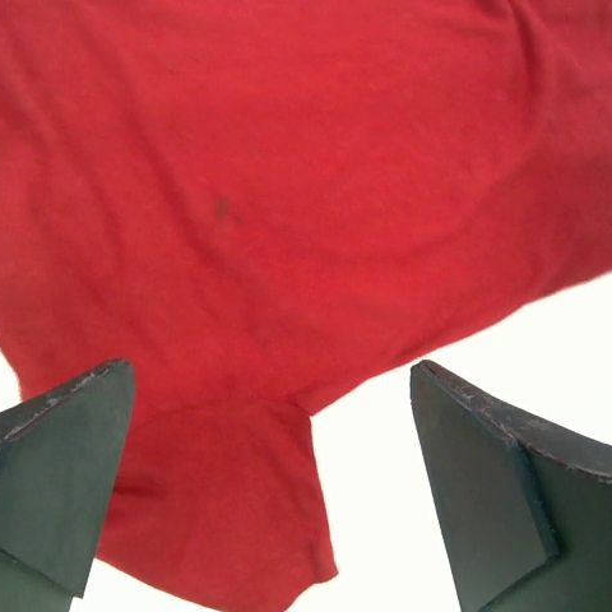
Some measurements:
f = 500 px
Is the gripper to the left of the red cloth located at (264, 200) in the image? no
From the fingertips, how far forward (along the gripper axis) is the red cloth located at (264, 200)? About 0.187 m.
